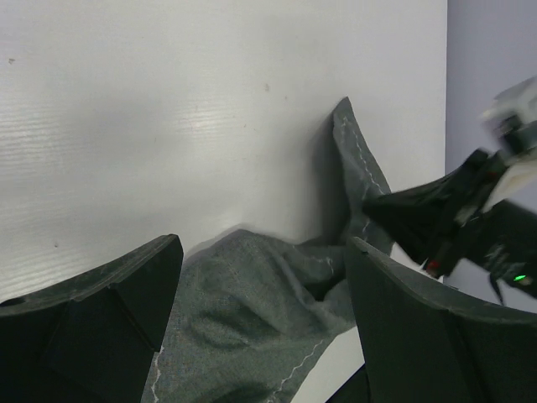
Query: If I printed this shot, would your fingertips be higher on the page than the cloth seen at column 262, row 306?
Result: Yes.
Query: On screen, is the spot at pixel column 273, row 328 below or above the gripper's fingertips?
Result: The spot at pixel column 273, row 328 appears below the gripper's fingertips in the photo.
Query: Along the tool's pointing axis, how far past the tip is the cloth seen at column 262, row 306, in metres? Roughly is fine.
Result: 0.06m ahead.
